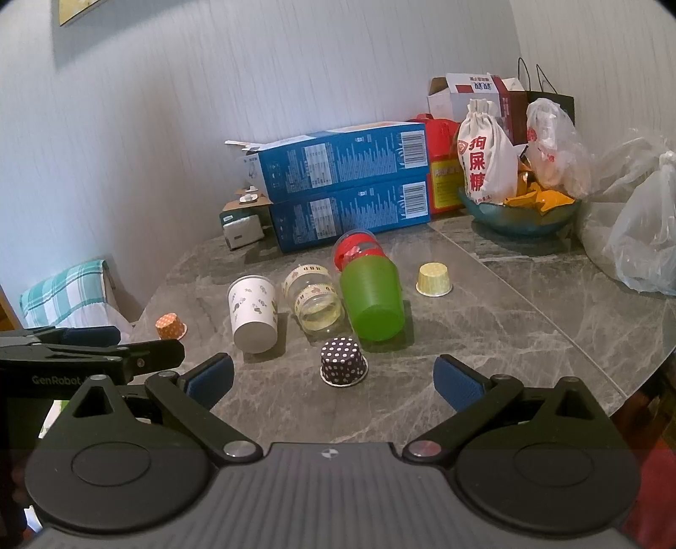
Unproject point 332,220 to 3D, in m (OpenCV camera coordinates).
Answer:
(-0.006, -0.116, 0.579)

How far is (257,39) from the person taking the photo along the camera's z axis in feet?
1.917

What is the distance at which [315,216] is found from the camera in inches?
22.45

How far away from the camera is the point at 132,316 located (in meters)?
0.842

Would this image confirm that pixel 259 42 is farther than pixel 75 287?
No

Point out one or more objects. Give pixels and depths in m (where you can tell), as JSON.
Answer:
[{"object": "bowl", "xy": [519, 217], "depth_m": 0.415}, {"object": "red-lidded clear cup", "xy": [357, 249]}, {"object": "green cup", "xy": [372, 302], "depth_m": 0.316}]

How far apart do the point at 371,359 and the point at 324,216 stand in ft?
1.076

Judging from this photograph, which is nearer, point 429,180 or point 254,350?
point 254,350

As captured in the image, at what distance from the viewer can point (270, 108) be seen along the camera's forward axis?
2.225ft

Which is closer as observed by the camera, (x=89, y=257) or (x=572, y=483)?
(x=572, y=483)

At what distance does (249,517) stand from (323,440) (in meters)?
0.228

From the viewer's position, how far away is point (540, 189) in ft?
1.528

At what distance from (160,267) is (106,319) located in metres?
0.222

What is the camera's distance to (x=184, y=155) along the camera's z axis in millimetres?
685

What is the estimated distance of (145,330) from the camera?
45.2cm

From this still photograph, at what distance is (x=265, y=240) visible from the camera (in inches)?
26.94

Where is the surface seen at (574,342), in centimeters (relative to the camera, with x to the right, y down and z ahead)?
(25.5, 6.3, 26.3)

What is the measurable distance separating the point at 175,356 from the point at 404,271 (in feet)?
1.162
